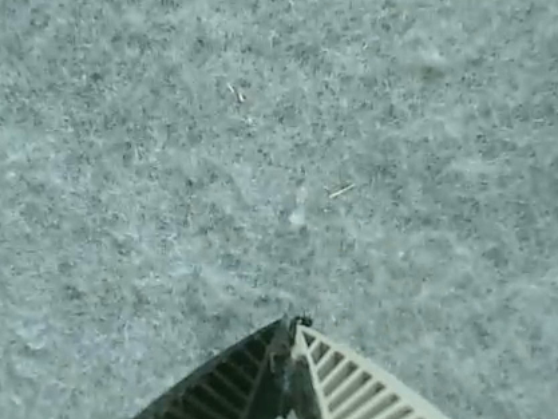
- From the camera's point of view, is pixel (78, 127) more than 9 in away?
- No.
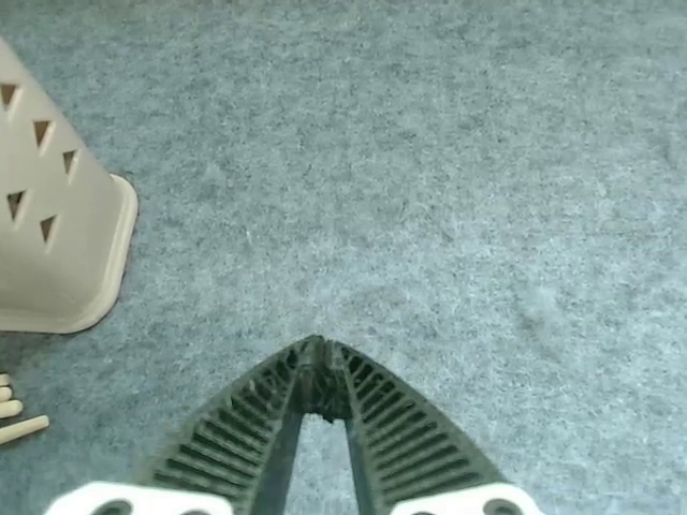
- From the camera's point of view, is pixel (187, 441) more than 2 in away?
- Yes.
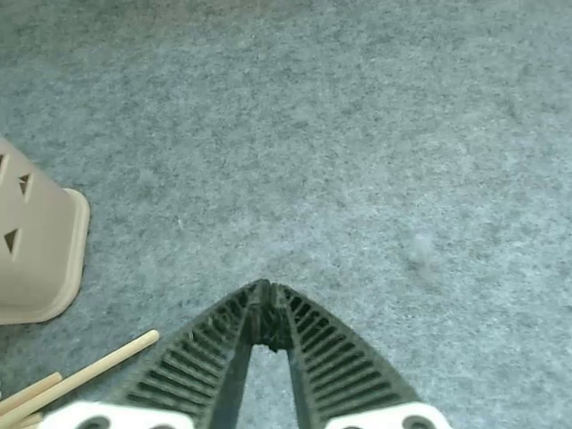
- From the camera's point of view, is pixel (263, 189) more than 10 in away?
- No.
